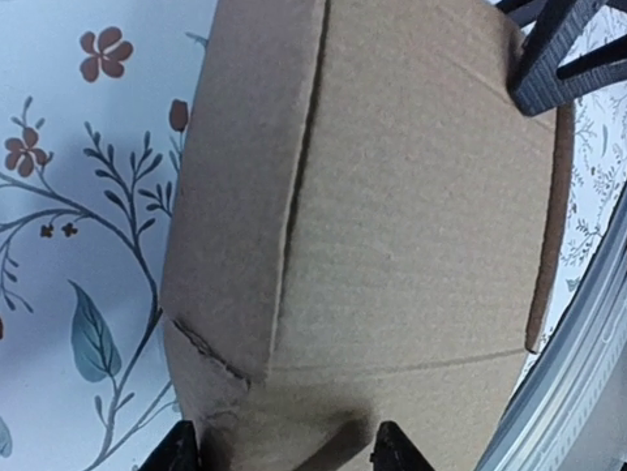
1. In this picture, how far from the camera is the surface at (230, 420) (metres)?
0.082 m
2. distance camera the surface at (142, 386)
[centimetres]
12.8 cm
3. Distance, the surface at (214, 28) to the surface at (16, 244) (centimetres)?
8.4 cm
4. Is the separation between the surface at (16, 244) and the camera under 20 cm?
yep
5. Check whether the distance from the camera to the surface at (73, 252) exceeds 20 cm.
nope
